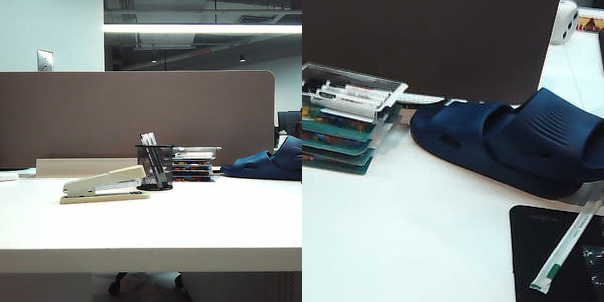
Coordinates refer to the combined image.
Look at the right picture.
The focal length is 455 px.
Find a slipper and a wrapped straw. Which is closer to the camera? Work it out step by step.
Slipper: at (525, 143), depth ~ 59.7 cm
Wrapped straw: at (565, 247), depth ~ 53.0 cm
Compare the depths: 53.0 < 59.7
Closer: wrapped straw
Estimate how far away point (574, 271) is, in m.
0.51
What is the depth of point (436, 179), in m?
0.65
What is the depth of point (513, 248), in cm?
53.6
